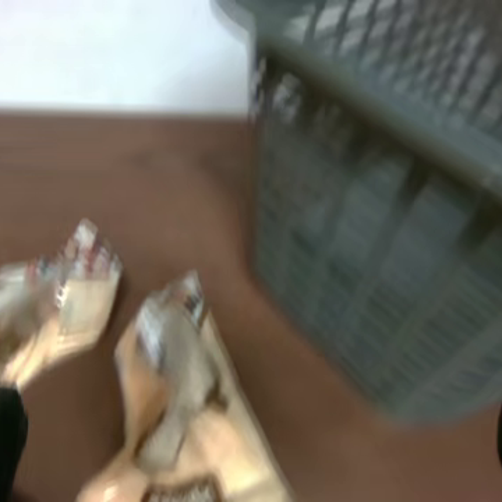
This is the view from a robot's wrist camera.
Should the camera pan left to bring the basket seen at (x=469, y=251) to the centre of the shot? no
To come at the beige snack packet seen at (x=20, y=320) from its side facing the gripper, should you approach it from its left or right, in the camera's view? right
